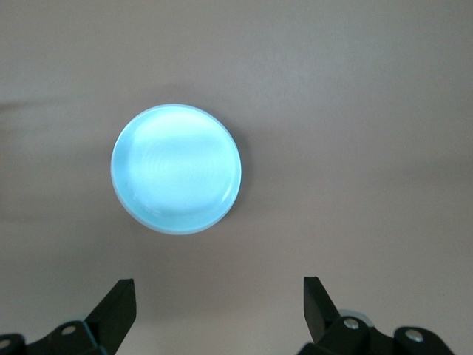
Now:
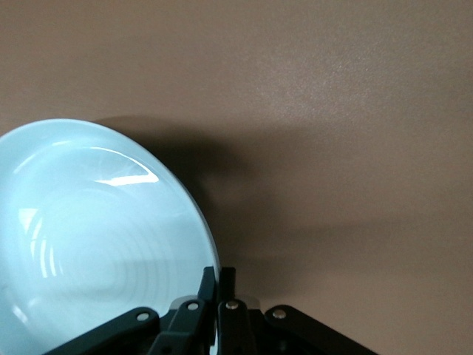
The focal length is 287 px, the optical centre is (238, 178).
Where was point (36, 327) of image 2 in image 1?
[137, 201]
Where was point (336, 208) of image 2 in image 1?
[279, 145]
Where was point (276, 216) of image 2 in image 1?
[253, 148]
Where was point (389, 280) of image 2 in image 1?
[301, 178]
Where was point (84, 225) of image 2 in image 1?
[165, 150]
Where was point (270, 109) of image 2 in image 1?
[253, 100]
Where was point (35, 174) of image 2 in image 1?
[144, 125]
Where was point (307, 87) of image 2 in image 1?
[268, 92]
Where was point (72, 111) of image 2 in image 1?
[164, 97]
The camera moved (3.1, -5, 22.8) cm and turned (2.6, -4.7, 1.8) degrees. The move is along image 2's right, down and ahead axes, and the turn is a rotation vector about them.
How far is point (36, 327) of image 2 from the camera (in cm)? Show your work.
Same point in image 1: (137, 201)
Lens distortion: small
Without the rotation = (137, 201) rotated by (-2.6, 4.7, -1.8) degrees = (163, 216)
Parallax in x = 163 - 36 = 127 px
Pixels from centre = 163 - 238 = -75 px
Depth = (focal length * move right - pixels from centre * move ahead) / parallax = (287 * 3.1 - (-75) * 22.8) / 127 = (889.7 - (-1710)) / 127 = 2599.7 / 127 = 20.5 cm
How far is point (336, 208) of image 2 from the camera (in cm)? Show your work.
Same point in image 1: (279, 145)
Lens distortion: small
Without the rotation = (279, 145) rotated by (-2.6, 4.7, -1.8) degrees = (302, 156)
Parallax in y = 156 - 208 = -52 px
Pixels from centre = 156 - 178 = -22 px
Depth = (focal length * move down - pixels from centre * move ahead) / parallax = (287 * (-5) - (-22) * 22.8) / (-52) = (-1435 - (-501.6)) / (-52) = -933.4 / (-52) = 17.9 cm
